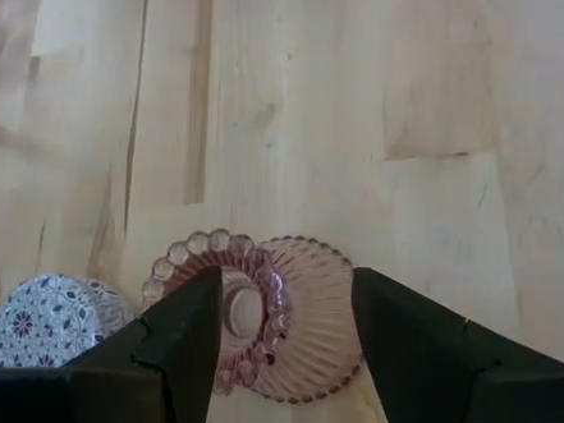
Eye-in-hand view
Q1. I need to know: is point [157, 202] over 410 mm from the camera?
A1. no

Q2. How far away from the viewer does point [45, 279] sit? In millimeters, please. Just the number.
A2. 171

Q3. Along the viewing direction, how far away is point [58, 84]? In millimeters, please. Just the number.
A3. 250

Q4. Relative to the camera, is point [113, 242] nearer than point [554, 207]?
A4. no

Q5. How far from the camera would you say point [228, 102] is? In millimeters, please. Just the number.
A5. 216

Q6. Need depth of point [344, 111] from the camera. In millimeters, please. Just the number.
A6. 200

